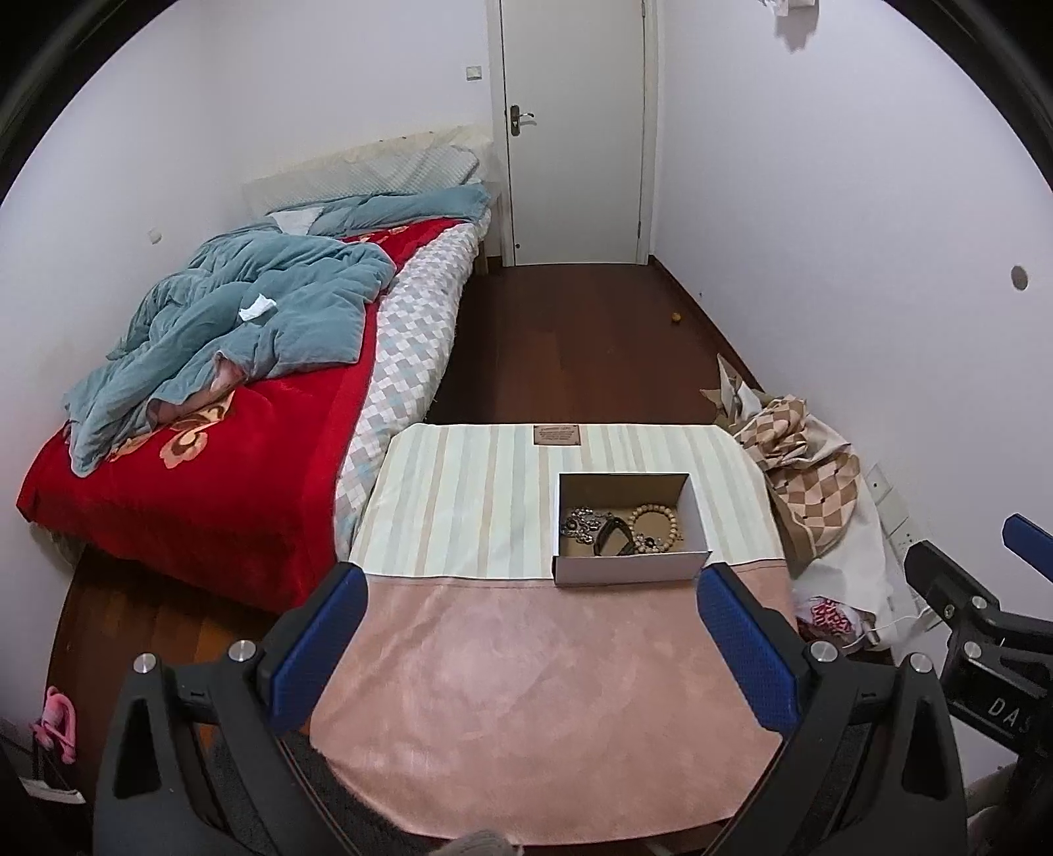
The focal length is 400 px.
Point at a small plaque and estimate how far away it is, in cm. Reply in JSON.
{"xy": [546, 435], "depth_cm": 65.5}
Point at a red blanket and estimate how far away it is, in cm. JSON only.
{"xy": [221, 500], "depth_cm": 51.7}
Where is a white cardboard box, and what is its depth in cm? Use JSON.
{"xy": [605, 492], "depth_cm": 52.7}
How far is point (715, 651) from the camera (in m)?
0.394
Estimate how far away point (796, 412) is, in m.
0.854
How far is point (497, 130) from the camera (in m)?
1.730
